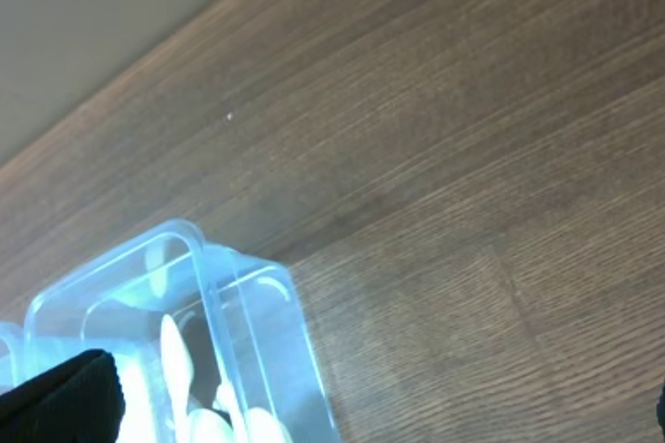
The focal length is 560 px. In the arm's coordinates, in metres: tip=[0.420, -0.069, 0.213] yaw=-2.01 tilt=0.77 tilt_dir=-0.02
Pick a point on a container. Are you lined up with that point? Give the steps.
Container: pixel (176, 279)
Spot straight below the gripper: (545, 345)
Error right in the picture ≈ -0.230 m
Error up in the picture ≈ 0.038 m
Picture right, in the arm's axes = (cos(yaw), sin(yaw)) = (cos(-2.01), sin(-2.01)) = (-0.425, -0.905)
Picture up, in the arm's axes = (-sin(yaw), cos(yaw)) = (0.905, -0.425)
Move = error right * picture right + error up * picture up = -0.230 * (-0.425, -0.905) + 0.038 * (0.905, -0.425) = (0.132, 0.192) m
New position = tip + move = (0.420, -0.069) + (0.132, 0.192) = (0.552, 0.123) m
Length of the move = sqrt(0.132^2 + 0.192^2) = 0.233 m
Lined up (within 0.02 m)? 0.233 >= 0.02, so no
